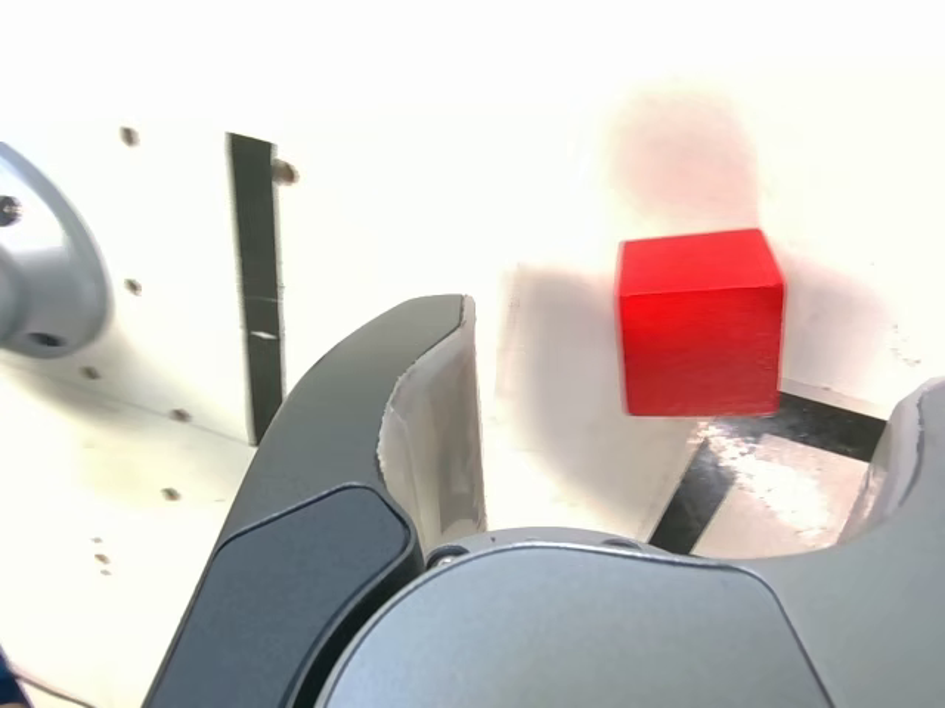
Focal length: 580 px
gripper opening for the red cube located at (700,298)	4 cm.
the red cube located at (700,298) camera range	15 cm.
